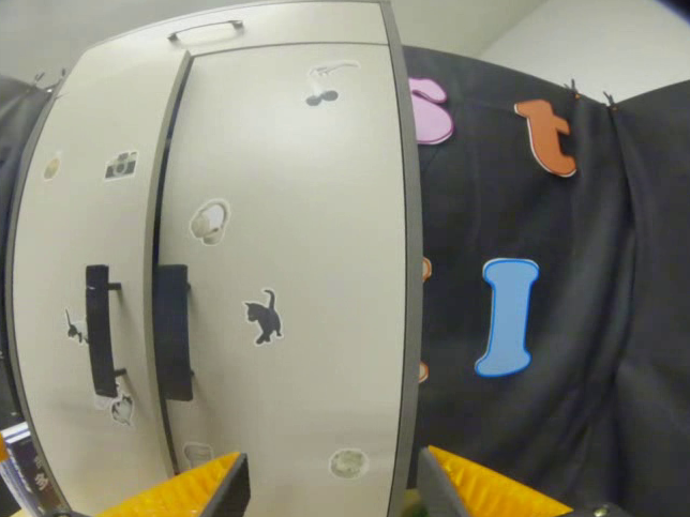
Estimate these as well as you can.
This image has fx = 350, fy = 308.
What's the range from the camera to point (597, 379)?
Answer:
75.7 centimetres, roughly.
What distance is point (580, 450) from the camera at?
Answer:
I'd estimate 76.7 centimetres.
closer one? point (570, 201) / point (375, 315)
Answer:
Going with point (375, 315).
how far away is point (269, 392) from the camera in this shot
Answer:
The depth is 32.2 centimetres.
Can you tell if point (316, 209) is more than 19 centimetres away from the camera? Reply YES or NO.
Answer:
YES
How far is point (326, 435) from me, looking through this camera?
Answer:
Roughly 31.9 centimetres from the viewpoint.
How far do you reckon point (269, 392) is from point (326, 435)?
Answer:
They're about 8.2 centimetres apart.
